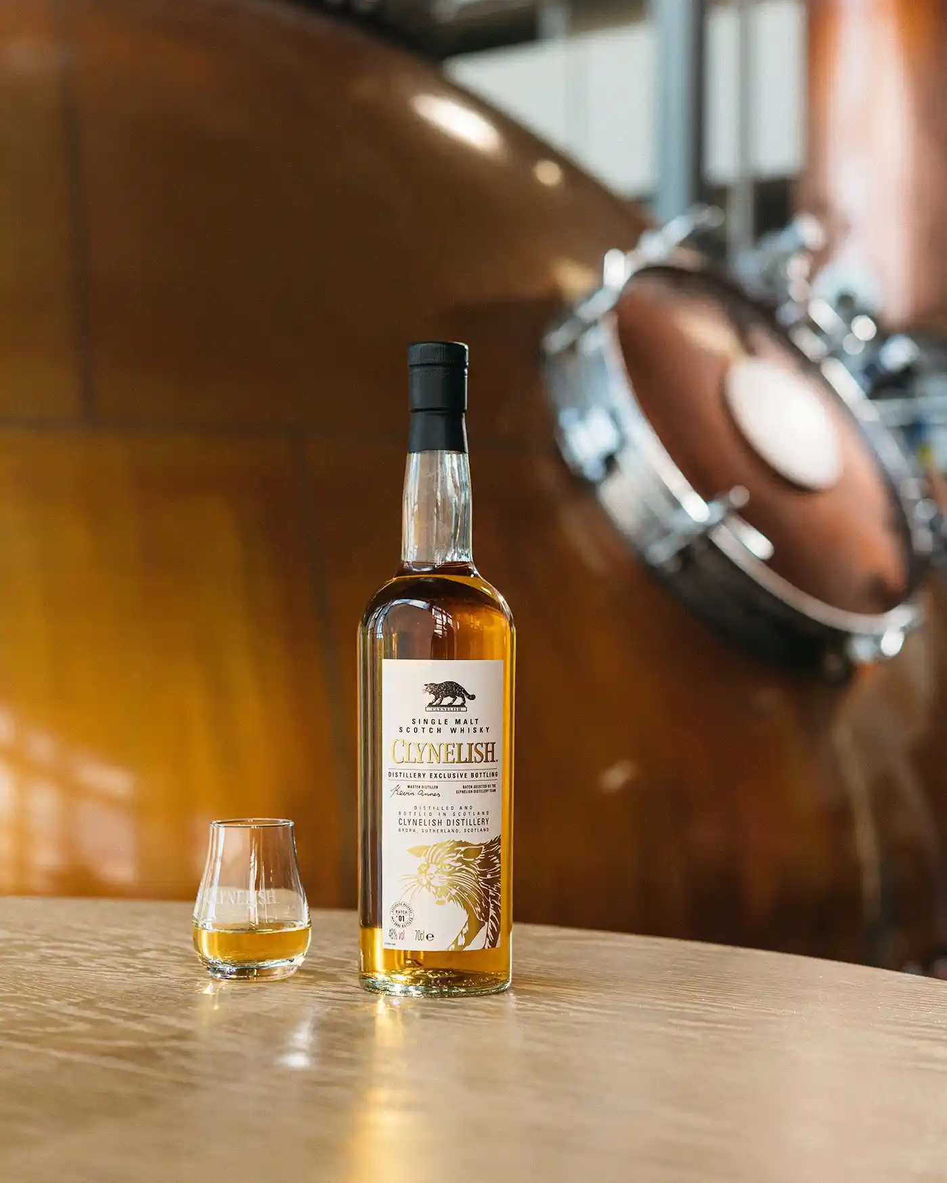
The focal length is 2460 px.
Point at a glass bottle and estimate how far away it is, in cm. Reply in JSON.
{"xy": [434, 725], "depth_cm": 118.7}
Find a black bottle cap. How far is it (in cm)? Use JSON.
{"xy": [437, 395], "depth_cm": 119.5}
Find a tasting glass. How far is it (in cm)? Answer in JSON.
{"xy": [251, 901], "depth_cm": 121.1}
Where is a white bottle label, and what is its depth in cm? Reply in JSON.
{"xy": [441, 802], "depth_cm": 118.6}
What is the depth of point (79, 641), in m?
1.80
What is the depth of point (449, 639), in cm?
120.4
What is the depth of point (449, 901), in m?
1.18
